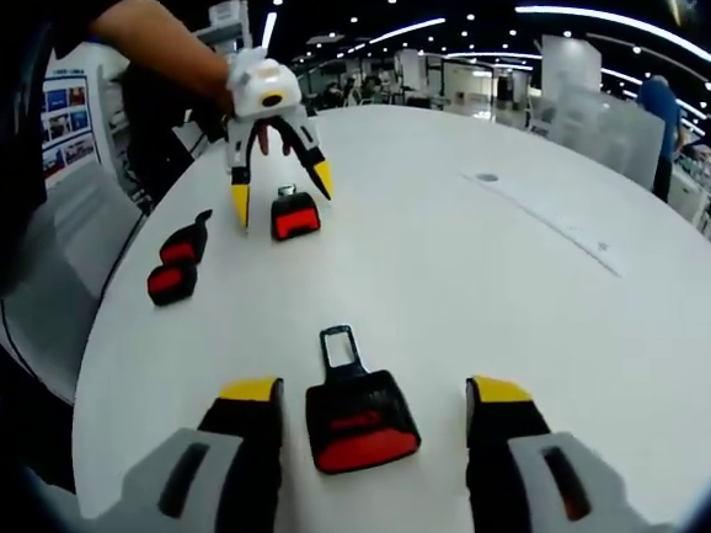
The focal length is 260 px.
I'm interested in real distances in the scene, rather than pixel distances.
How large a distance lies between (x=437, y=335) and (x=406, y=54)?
672.2cm

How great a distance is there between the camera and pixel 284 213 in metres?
0.257

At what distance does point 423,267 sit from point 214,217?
1.043 ft

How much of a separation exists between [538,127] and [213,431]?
305.4cm

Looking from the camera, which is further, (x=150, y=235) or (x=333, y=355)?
(x=150, y=235)

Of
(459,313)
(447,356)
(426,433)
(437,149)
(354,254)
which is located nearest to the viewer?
(426,433)

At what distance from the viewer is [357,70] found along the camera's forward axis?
4.942 metres

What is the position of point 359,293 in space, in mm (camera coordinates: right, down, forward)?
(3, 21, 204)

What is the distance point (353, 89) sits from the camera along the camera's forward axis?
4.844 m

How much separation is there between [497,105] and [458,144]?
5.956 m

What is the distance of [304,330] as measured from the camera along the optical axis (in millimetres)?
180

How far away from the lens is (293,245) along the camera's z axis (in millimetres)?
266

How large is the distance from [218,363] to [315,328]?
7.9 cm

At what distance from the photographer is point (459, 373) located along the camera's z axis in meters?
0.141

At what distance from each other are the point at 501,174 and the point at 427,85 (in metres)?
6.243

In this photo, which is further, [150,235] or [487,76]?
[487,76]

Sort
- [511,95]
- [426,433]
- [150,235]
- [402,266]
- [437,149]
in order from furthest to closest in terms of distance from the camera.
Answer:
[511,95]
[437,149]
[150,235]
[402,266]
[426,433]

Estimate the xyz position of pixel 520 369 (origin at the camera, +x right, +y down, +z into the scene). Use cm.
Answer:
(10.6, 6.7, 13.4)

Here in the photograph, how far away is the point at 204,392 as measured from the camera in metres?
0.142

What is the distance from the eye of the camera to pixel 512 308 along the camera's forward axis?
17.3 cm

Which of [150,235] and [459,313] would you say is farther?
[150,235]

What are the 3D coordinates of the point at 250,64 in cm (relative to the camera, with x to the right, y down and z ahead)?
(-11.2, -20.9, 19.3)

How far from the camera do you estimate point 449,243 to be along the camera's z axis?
0.243 metres
